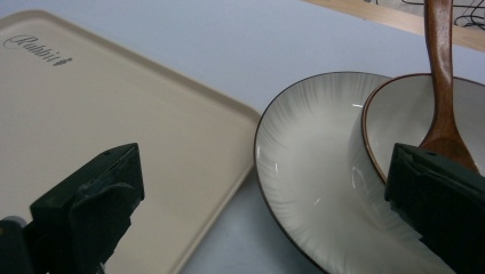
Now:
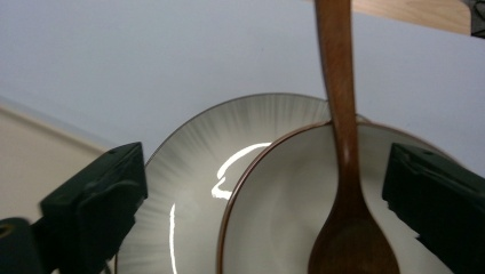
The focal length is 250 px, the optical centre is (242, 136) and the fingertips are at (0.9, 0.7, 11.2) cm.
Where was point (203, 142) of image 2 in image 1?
[306, 101]
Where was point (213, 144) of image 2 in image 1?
[313, 104]
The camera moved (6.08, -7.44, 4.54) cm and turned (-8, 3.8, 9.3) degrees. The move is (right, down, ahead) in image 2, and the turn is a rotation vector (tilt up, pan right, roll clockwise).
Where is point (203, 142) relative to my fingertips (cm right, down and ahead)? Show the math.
Same point in image 1: (306, 101)
Lens distortion: small
Without the rotation = (306, 101) rotated by (8, -3.8, -9.3) degrees = (281, 56)
Shift in y = 56 - 142 = -86 px
Pixels from centre = 56 - 136 = -80 px
Depth = (focal length * move down - pixels from centre * move ahead) / shift = (250 * (-7.44) - (-80) * 4.54) / (-86) = (-1860 - (-363.2)) / (-86) = -1496.8 / (-86) = 17.4 cm
Right of the camera = (x - centre x) * depth / focal length = (203 - 242) * 17.4 / 250 = -2.7 cm
Down from the camera = (y - centre y) * depth / focal length = (142 - 136) * 17.4 / 250 = 0.4 cm
From the fingertips = (right, down, depth) - fingertips = (-2.7, 0.4, 17.4) - (0.9, 0.7, 11.2) = (-3.6, -0.3, 6.2) cm
Is that point where the fingertips would close? no
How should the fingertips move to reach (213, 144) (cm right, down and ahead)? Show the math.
Same point in image 1: (313, 104)
Lens distortion: small
Without the rotation = (313, 104) rotated by (8, -3.8, -9.3) degrees = (288, 59)
Shift in y = 59 - 144 = -85 px
Pixels from centre = 59 - 136 = -77 px
Depth = (focal length * move down - pixels from centre * move ahead) / shift = (250 * (-7.44) - (-77) * 4.54) / (-85) = (-1860 - (-349.58)) / (-85) = -1510.42 / (-85) = 17.8 cm
Right of the camera = (x - centre x) * depth / focal length = (213 - 242) * 17.8 / 250 = -2.1 cm
Down from the camera = (y - centre y) * depth / focal length = (144 - 136) * 17.8 / 250 = 0.6 cm
From the fingertips = (right, down, depth) - fingertips = (-2.1, 0.6, 17.8) - (0.9, 0.7, 11.2) = (-3.0, -0.1, 6.6) cm
Is that point where the fingertips would close? no
